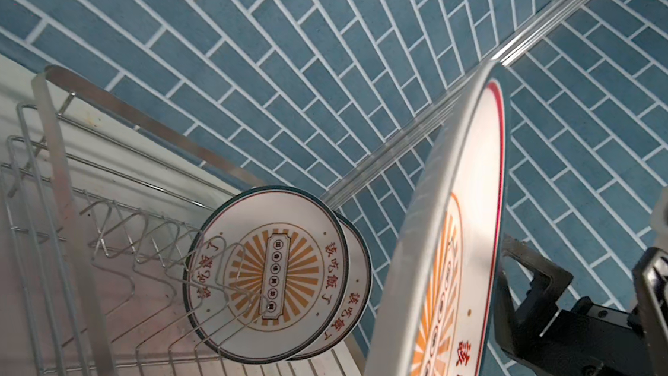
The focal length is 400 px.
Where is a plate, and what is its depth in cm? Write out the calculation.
Pixel: (267, 265)
Edge pixels: (187, 262), (344, 288)
Size in pixels = √((344 - 187)² + (288 - 262)²) = 159 px
Physical size ≈ 16.4 cm
Depth = focal length · physical size / size in pixels = 400 · 16.4 / 159 = 41.3 cm
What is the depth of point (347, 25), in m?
0.618
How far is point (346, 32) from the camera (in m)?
0.625
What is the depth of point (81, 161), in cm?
42.8
